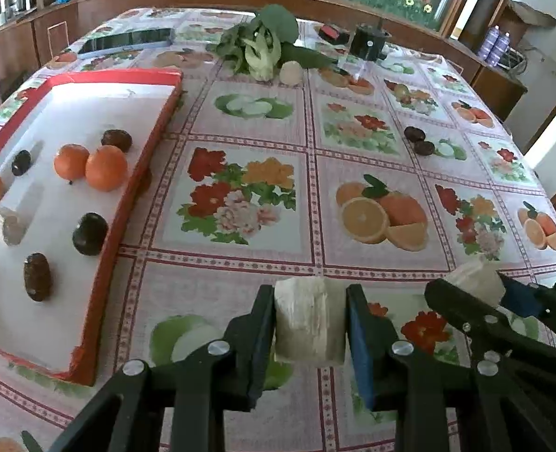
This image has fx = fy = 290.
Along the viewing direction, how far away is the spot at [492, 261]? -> About 0.22 m from the camera.
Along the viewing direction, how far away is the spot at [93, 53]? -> About 0.33 m from the camera.
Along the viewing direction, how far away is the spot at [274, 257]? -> About 0.20 m from the camera.
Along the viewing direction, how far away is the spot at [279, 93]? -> About 0.32 m from the camera.
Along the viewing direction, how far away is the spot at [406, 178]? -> About 0.27 m from the camera.
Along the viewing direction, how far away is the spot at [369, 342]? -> About 0.08 m from the camera.
